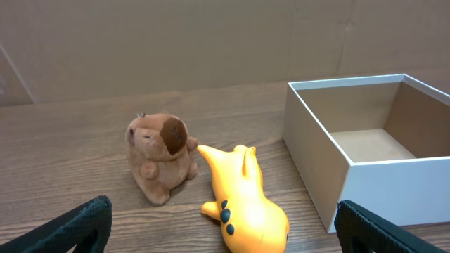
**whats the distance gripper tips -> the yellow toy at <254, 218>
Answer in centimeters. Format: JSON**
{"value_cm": 11.8}

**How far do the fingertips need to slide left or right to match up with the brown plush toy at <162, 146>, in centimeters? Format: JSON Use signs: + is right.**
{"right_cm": -7.2}

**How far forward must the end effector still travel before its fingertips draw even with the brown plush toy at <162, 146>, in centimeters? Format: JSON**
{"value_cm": 15.2}

